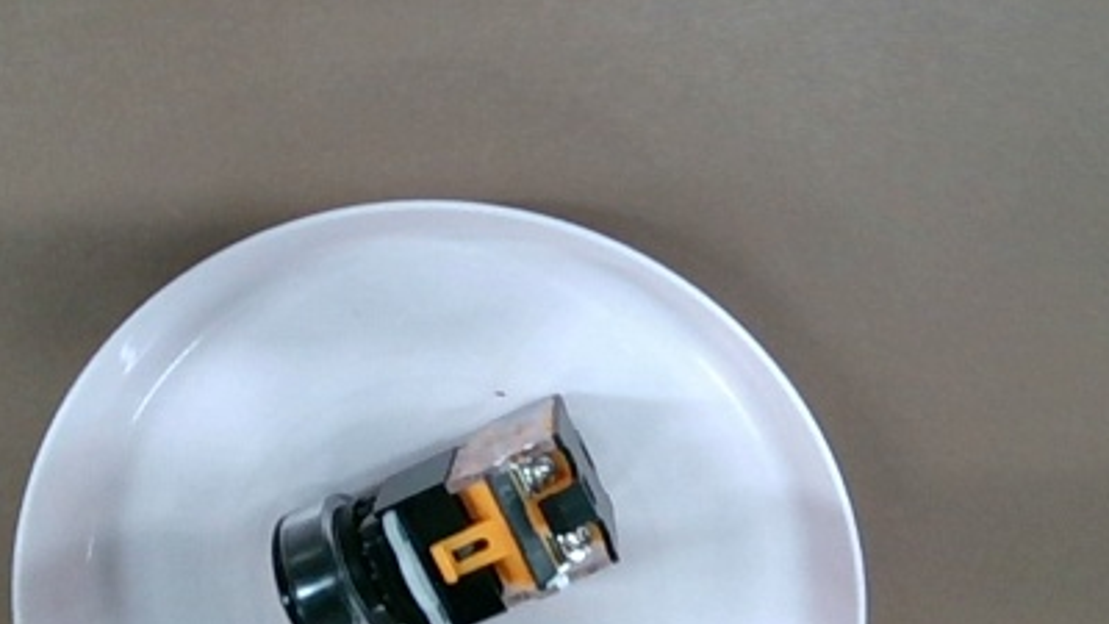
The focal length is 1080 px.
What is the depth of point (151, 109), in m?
0.236
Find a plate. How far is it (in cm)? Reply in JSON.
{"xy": [350, 339], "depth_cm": 23.7}
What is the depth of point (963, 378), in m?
0.238
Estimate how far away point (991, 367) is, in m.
0.238
